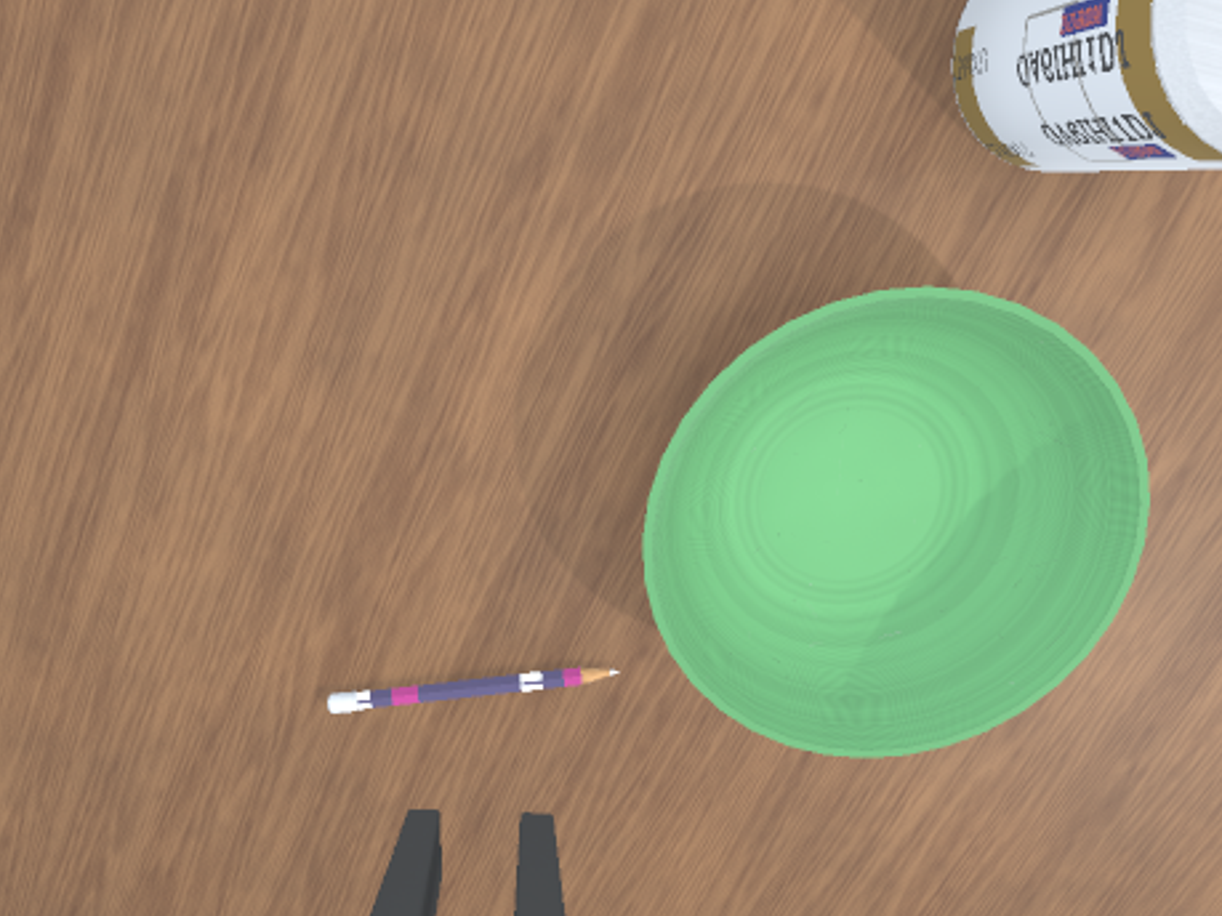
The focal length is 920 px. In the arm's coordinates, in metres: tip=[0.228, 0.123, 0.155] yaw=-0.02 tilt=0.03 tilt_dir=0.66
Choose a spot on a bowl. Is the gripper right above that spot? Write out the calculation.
Bowl: pixel (895, 523)
Where the gripper would land: (512, 477)
Gap right in the image ≈ 0.142 m
Gap up in the image ≈ -0.012 m
Image right, in the arm's axes = (cos(yaw), sin(yaw)) = (cos(-0.02), sin(-0.02)) = (1.000, -0.020)
Image up, in the arm's axes = (-sin(yaw), cos(yaw)) = (0.020, 1.000)
Move = gap right × image right + gap up × image up = 0.142 × (1.000, -0.020) + (-0.012) × (0.020, 1.000) = (0.142, -0.015) m
Goal = tip + move = (0.228, 0.123) + (0.142, -0.015) = (0.370, 0.108) m
Distance to move = √(0.142² + (-0.015)²) = 0.143 m
Lined up (within 0.02 m)? 0.143 ≥ 0.02, so no
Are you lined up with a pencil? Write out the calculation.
Pencil: pixel (464, 688)
Where the gripper would land: (512, 477)
Gap right in the image ≈ -0.017 m
Gap up in the image ≈ -0.084 m
Image right, in the arm's axes = (cos(yaw), sin(yaw)) = (cos(-0.02), sin(-0.02)) = (1.000, -0.020)
Image up, in the arm's axes = (-sin(yaw), cos(yaw)) = (0.020, 1.000)
Move = gap right × image right + gap up × image up = -0.017 × (1.000, -0.020) + (-0.084) × (0.020, 1.000) = (-0.019, -0.084) m
Goal = tip + move = (0.228, 0.123) + (-0.019, -0.084) = (0.209, 0.039) m
Distance to move = √((-0.019)² + (-0.084)²) = 0.086 m
Lined up (within 0.02 m)? 0.086 ≥ 0.02, so no
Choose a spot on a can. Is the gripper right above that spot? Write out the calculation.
Can: pixel (1196, 17)
Where the gripper would land: (512, 477)
Gap right in the image ≈ 0.145 m
Gap up in the image ≈ 0.142 m
Image right, in the arm's axes = (cos(yaw), sin(yaw)) = (cos(-0.02), sin(-0.02)) = (1.000, -0.020)
Image up, in the arm's axes = (-sin(yaw), cos(yaw)) = (0.020, 1.000)
Move = gap right × image right + gap up × image up = 0.145 × (1.000, -0.020) + 0.142 × (0.020, 1.000) = (0.148, 0.139) m
Goal = tip + move = (0.228, 0.123) + (0.148, 0.139) = (0.376, 0.262) m
Distance to move = √(0.148² + 0.139²) = 0.203 m
Lined up (within 0.02 m)? 0.203 ≥ 0.02, so no
